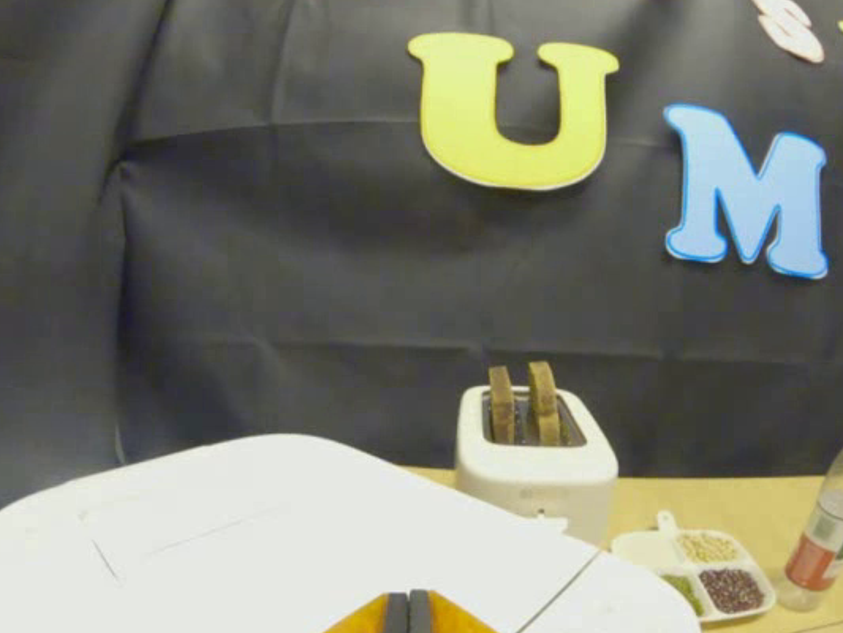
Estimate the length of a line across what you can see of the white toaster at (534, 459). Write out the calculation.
Physical size ~ 13.8 cm
Edges: (455, 446), (616, 474)
Size in pixels = sqrt((616 - 455)**2 + (474 - 446)**2) = 163 px
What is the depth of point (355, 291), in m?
0.749
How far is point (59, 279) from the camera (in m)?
0.665
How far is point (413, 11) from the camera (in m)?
0.660
